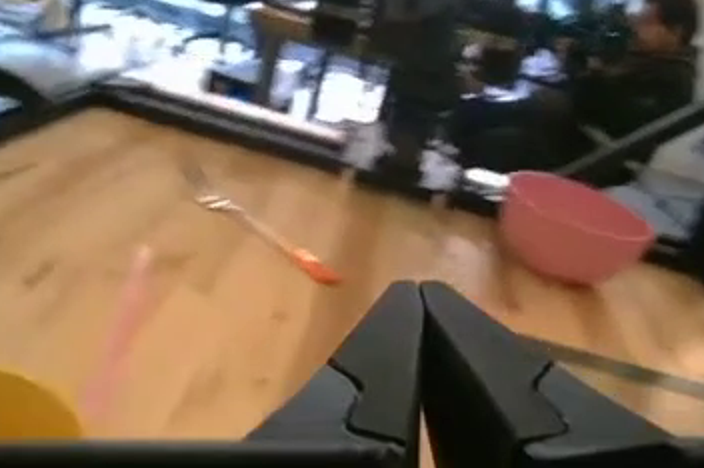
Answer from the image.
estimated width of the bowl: 13 centimetres
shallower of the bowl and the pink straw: The pink straw
